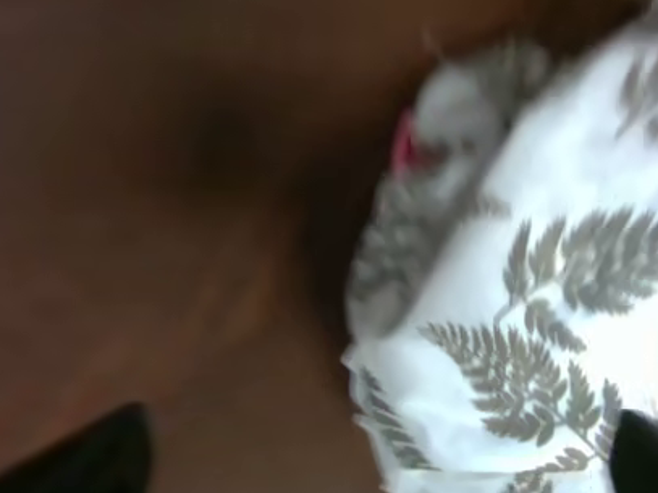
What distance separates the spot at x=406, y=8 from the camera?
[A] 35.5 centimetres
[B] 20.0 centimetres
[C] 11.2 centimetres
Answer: [A] 35.5 centimetres
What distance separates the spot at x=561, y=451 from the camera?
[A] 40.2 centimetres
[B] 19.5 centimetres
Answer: [B] 19.5 centimetres
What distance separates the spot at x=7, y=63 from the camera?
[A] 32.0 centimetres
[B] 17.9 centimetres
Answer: [A] 32.0 centimetres
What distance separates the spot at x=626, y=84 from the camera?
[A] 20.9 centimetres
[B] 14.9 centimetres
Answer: [A] 20.9 centimetres
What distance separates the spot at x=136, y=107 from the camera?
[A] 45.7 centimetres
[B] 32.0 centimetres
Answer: [B] 32.0 centimetres
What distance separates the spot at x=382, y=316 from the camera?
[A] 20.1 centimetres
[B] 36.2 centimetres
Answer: [A] 20.1 centimetres
